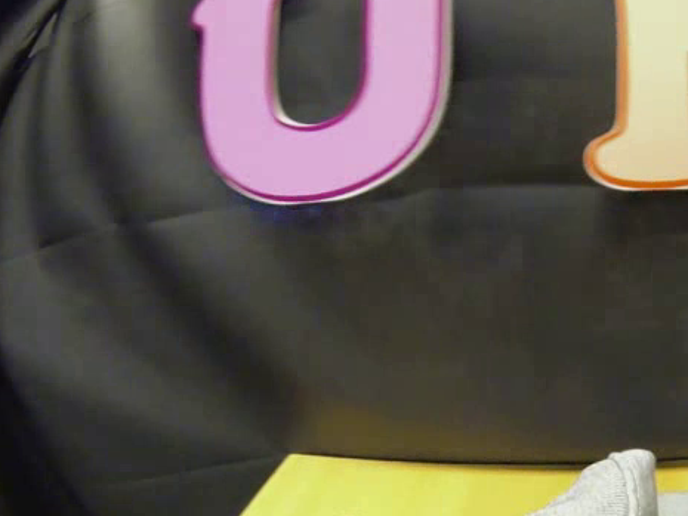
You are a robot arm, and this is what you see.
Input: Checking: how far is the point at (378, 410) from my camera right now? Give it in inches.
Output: 18.6 in
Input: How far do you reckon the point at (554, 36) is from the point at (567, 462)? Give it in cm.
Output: 46.6 cm
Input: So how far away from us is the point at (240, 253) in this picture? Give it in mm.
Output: 485 mm
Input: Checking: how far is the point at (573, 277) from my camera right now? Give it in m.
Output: 0.360 m
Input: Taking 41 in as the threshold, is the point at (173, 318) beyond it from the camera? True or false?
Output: false
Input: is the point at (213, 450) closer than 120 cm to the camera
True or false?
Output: true
